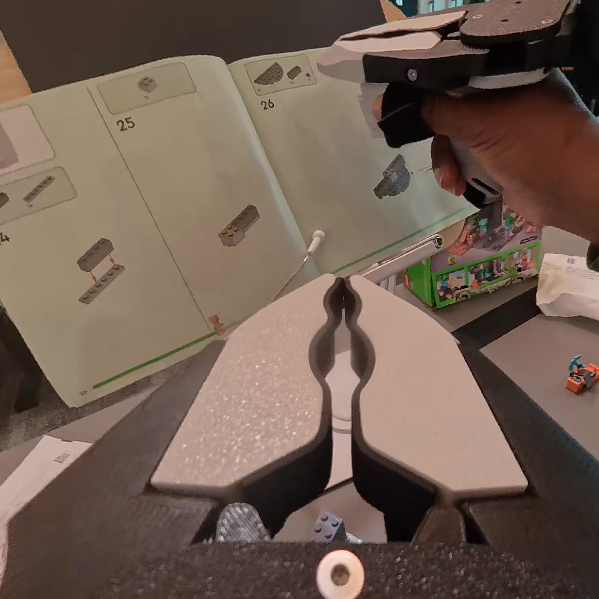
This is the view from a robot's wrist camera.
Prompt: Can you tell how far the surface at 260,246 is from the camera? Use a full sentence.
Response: In camera coordinates, the surface at 260,246 has a depth of 28.2 cm.

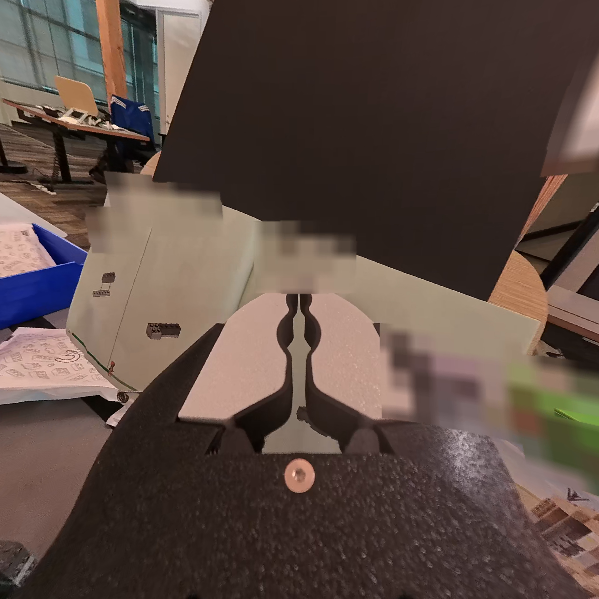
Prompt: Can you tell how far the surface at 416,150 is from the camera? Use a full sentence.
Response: In camera coordinates, the surface at 416,150 has a depth of 17.3 cm.

